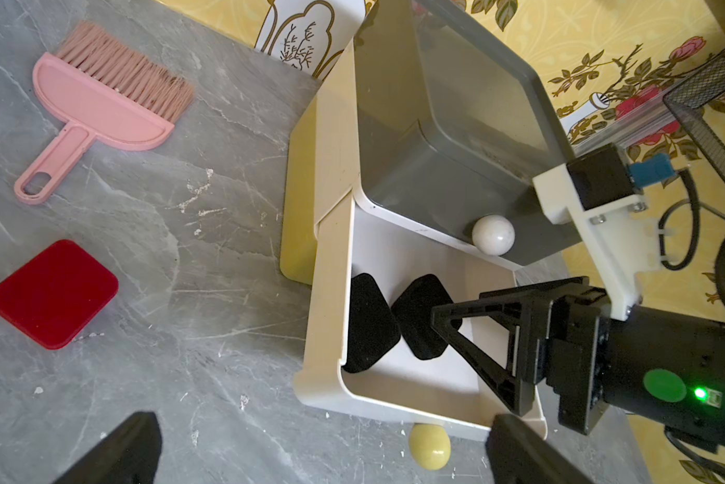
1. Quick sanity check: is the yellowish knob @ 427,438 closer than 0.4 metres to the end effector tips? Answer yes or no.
yes
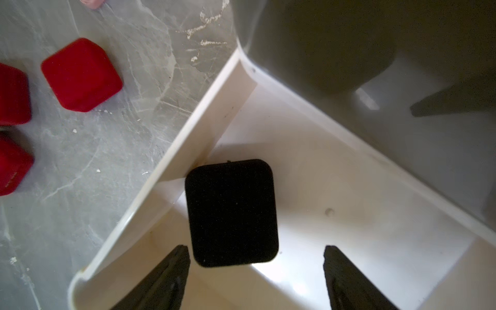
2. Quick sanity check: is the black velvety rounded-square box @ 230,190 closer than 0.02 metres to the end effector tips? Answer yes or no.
no
